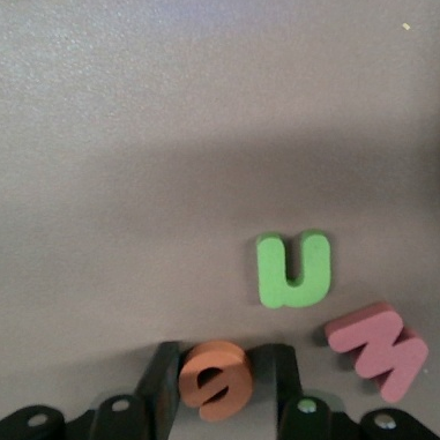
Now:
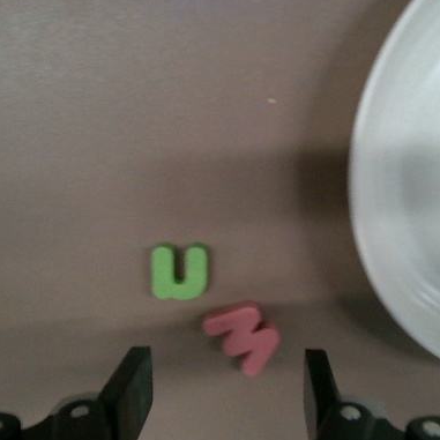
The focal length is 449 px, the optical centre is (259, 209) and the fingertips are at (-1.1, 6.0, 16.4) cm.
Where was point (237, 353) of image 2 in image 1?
[374, 373]
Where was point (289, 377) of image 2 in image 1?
out of view
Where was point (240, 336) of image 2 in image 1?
[377, 350]
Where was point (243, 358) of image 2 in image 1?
[382, 379]
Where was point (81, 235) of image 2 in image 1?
[159, 229]
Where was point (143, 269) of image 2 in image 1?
[245, 269]
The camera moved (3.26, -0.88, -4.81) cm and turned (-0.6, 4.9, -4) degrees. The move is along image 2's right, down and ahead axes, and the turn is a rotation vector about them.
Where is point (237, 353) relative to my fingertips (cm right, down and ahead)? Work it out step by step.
Same point in image 1: (374, 373)
Lens distortion: small
Without the rotation = (374, 373) rotated by (0.6, -4.9, 4) degrees = (322, 371)
Disparity in x = 322 − 237 = 85 px
Pixels from centre = 322 − 259 = 63 px
Depth = (focal length × move right − pixels from centre × move ahead) / disparity = (449 × 3.26 − 63 × (-4.81)) / 85 = (1463.74 − (-303.03)) / 85 = 1766.77 / 85 = 20.8 cm
Right of the camera = (x − centre x) × depth / focal length = (237 − 259) × 20.8 / 449 = -1.0 cm
Down from the camera = (y − centre y) × depth / focal length = (353 − 209) × 20.8 / 449 = 6.7 cm
Offset = (right, down, depth) − fingertips = (-1.0, 6.7, 20.8) − (-1.1, 6.0, 16.4) = (0.1, 0.7, 4.4) cm
Between the fingers? no
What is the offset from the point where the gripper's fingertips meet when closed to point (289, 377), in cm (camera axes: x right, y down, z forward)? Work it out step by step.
Same point in image 1: out of view, so can't triangulate
Estimated depth ≈ 21.7 cm
Right of the camera = (x − centre x) × depth / focal length = (289 − 259) × 21.7 / 449 = 1.4 cm
Down from the camera = (y − centre y) × depth / focal length = (377 − 209) × 21.7 / 449 = 8.1 cm
Offset = (right, down, depth) − fingertips = (1.4, 8.1, 21.7) − (-1.1, 6.0, 16.4) = (2.5, 2.1, 5.3) cm
Between the fingers? no
